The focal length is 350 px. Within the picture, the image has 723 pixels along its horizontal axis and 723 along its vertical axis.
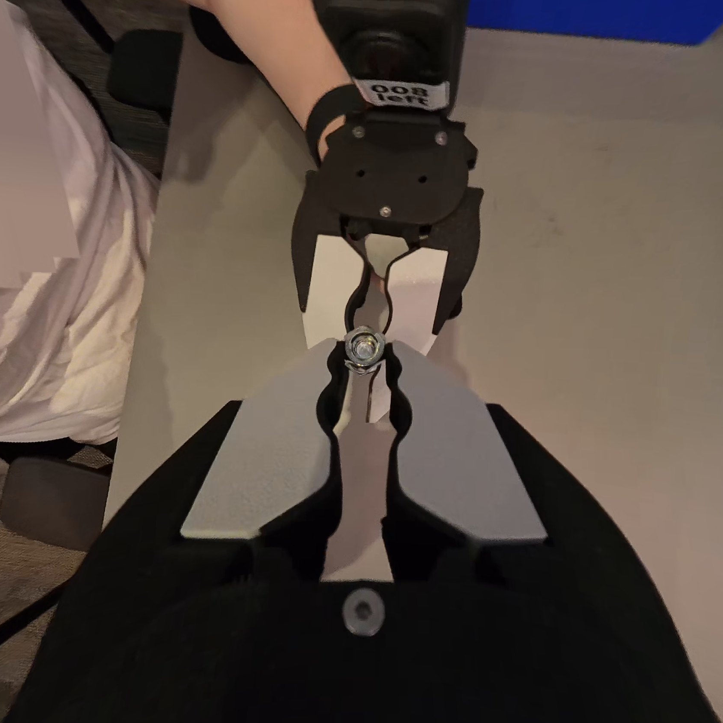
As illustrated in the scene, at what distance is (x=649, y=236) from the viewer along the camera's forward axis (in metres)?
0.32

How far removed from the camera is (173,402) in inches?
12.51

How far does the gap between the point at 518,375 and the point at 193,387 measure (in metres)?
0.30

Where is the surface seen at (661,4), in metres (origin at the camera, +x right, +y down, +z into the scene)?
(0.248, -0.294, 0.291)

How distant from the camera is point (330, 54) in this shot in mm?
253

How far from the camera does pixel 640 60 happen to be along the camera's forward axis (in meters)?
0.33

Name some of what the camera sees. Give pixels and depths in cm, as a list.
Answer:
- nut (364, 347): 14.2 cm

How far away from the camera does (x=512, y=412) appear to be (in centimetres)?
31.0

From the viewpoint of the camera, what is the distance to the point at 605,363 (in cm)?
31.1

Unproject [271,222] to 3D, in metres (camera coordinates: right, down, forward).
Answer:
(-0.083, -0.128, 0.326)

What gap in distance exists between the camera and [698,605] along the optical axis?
0.966 feet

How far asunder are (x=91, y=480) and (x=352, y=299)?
0.44 metres

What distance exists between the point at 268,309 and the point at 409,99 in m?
0.21

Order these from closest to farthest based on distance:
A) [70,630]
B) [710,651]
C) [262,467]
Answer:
[70,630] < [262,467] < [710,651]

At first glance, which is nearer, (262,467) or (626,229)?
(262,467)

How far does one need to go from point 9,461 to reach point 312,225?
0.56m

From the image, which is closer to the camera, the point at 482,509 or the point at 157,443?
the point at 482,509

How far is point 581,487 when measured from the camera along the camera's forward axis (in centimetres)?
7.1
